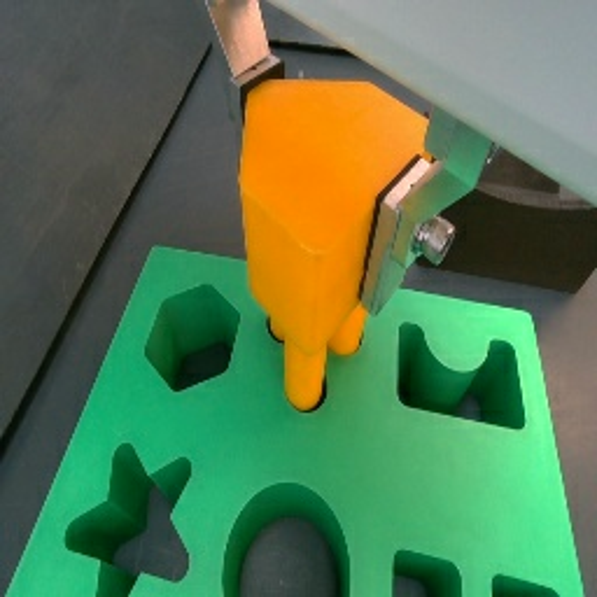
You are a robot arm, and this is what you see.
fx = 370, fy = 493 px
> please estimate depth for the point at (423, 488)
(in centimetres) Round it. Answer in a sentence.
The range from the camera to the point at (423, 488) is 16 cm.
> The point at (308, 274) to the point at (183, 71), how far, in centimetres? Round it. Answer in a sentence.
The distance separating the point at (308, 274) and the point at (183, 71) is roughly 38 cm.
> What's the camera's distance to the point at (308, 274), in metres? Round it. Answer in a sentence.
The distance between the lens and the point at (308, 274) is 0.11 m.
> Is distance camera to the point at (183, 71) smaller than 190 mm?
no
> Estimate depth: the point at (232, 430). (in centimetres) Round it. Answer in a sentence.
The distance from the camera to the point at (232, 430) is 18 cm.
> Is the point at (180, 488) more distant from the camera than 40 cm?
no
